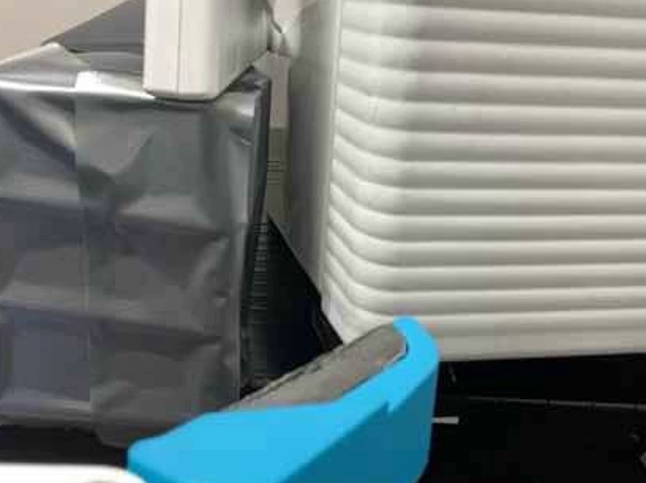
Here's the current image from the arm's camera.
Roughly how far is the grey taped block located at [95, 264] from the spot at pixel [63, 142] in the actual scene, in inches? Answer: Roughly 1.5 in.
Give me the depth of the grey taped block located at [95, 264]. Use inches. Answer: 8.3 in.
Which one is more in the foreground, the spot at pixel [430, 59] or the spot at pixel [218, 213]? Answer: Looks like the spot at pixel [430, 59].
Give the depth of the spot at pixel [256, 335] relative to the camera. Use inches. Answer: I'd say 11.1 in.
